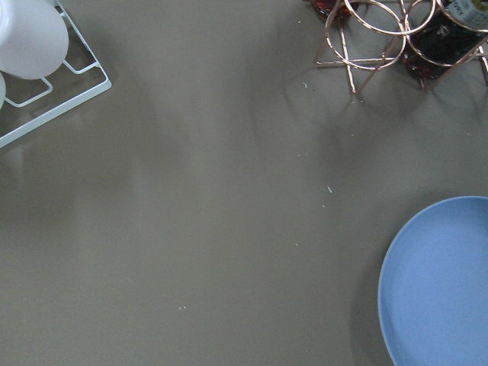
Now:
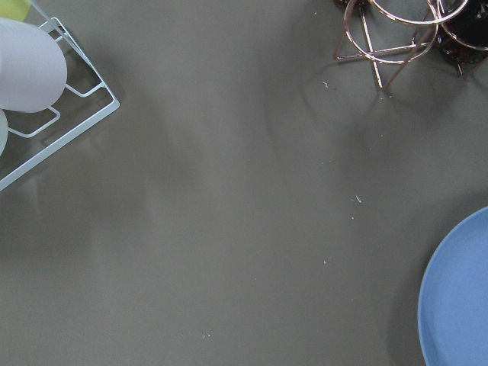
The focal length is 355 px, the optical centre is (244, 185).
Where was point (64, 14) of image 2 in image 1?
out of view
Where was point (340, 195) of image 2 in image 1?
[313, 185]
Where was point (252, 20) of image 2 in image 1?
[242, 21]
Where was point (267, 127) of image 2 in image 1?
[250, 118]
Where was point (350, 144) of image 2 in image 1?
[324, 140]
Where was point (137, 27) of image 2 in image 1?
[134, 16]
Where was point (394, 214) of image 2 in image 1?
[360, 205]
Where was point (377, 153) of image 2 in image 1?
[348, 150]
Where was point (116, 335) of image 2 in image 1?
[91, 304]
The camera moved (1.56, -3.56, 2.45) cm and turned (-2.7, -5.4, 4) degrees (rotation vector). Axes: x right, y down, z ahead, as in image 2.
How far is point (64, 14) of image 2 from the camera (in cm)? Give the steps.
Match in image 1: out of view, so can't triangulate
Depth ≈ 41.4 cm
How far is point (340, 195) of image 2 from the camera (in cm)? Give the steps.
Match in image 1: (313, 185)
Lens distortion: small
Corrected for the turn = (313, 185) rotated by (2.7, 5.4, -4) degrees = (348, 162)
Disparity in y = 162 − 195 = -33 px
Pixels from centre = 162 − 185 = -23 px
Depth = (focal length × move down − pixels from centre × move ahead) ÷ disparity = (355 × (-3.56) − (-23) × 2.45) ÷ (-33) = (-1263.8 − (-56.35)) ÷ (-33) = -1207.45 ÷ (-33) = 36.6 cm
